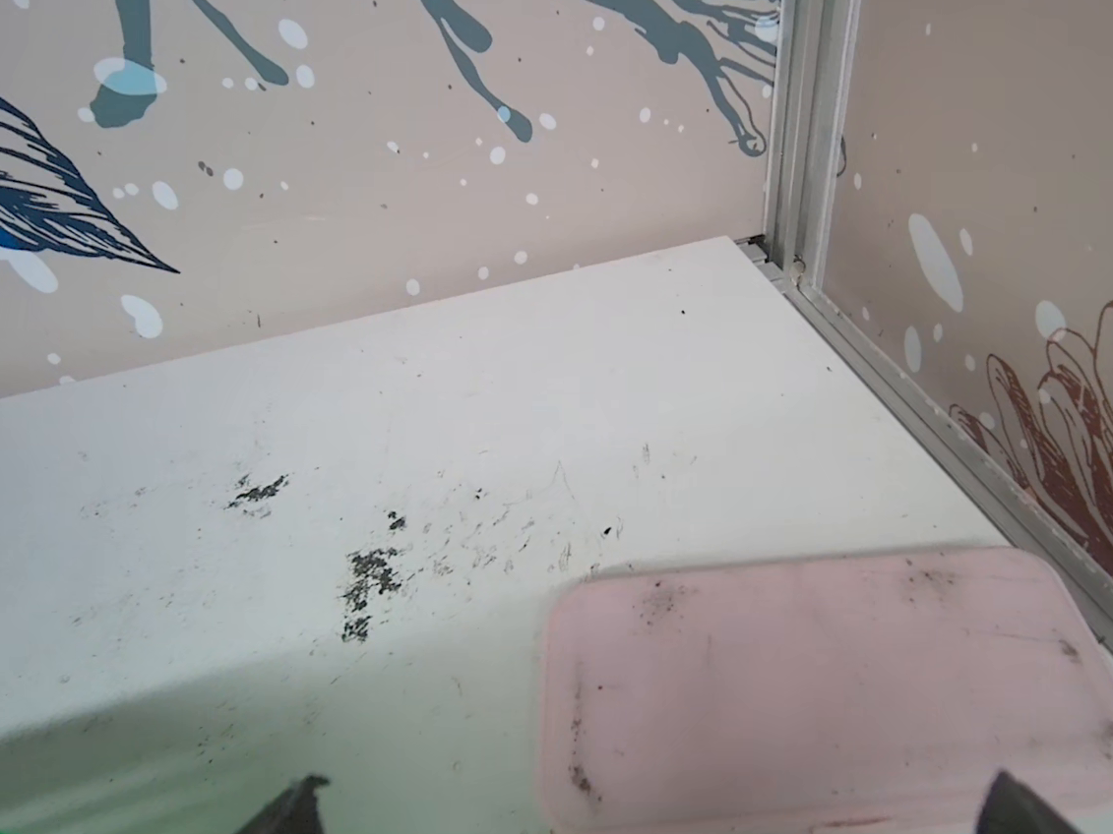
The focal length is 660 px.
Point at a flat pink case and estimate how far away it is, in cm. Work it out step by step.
Location: (837, 677)
Endpoints: (539, 723), (1110, 671)
Span in the image = √((1110 - 539)² + (723 - 671)²) = 573 px
True span ≈ 20.0 cm
Depth = focal length × true span / span in the image = 660 × 20.0 / 573 = 23.0 cm
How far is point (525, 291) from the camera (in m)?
0.469
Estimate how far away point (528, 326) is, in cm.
43.9
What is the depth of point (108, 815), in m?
0.236
